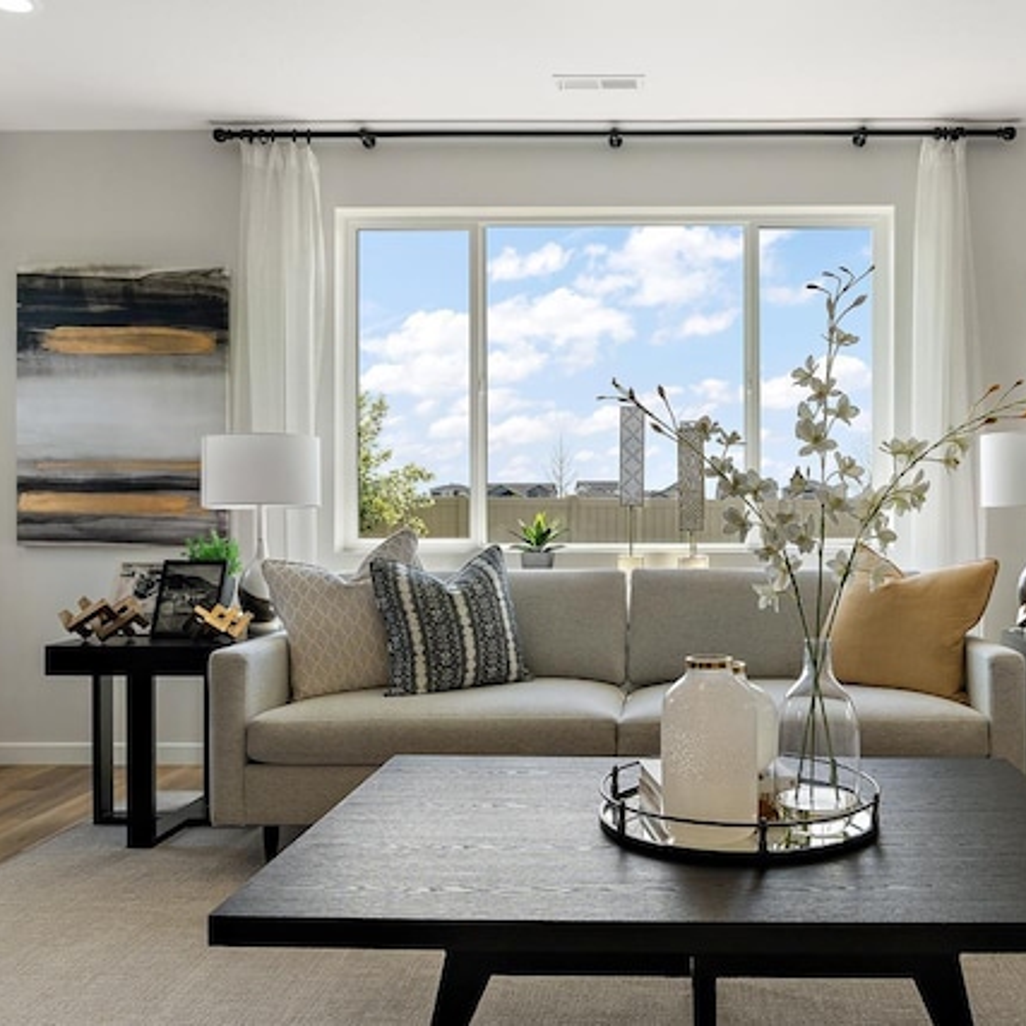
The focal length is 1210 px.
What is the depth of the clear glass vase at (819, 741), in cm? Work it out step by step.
Opposite edges: (820, 641), (820, 821)
True size ~ 29.9 cm
Size in the image = 821 - 641 = 180 px
Distance = focal length * true size / size in the image = 1210 * 29.9 / 180 = 201.0 cm
